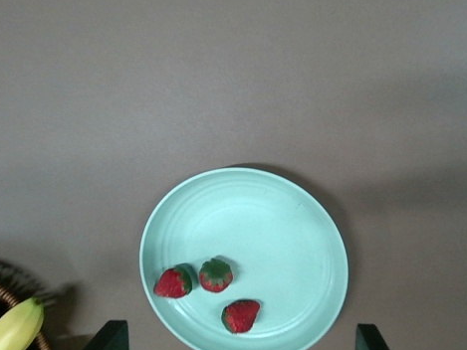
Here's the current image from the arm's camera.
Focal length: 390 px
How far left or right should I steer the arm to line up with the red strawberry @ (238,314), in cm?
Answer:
1.8 cm left
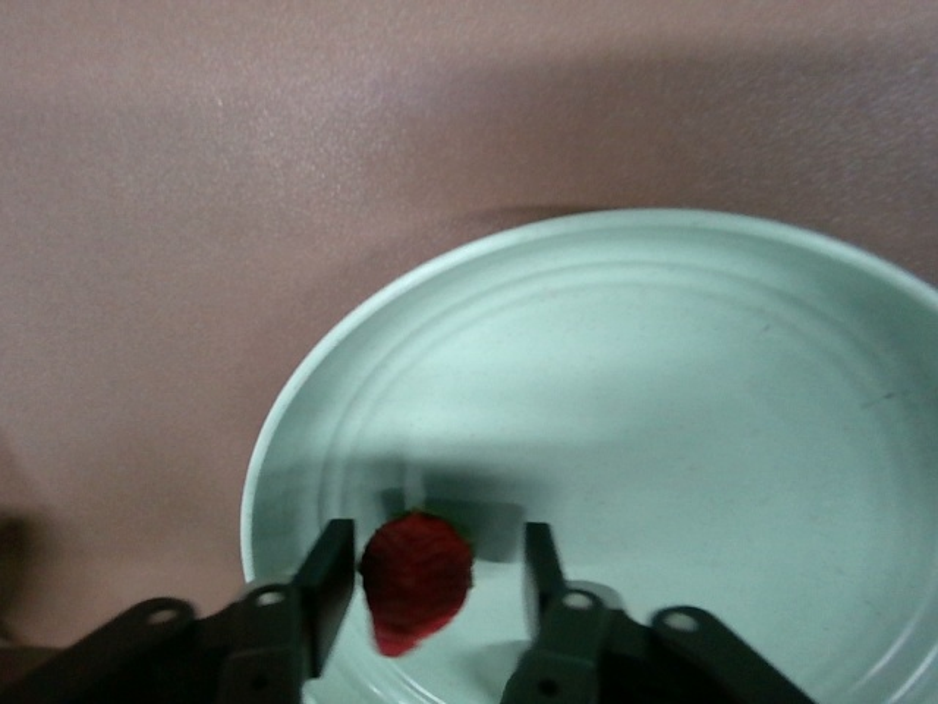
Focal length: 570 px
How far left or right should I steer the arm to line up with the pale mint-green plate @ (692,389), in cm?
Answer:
6.6 cm right
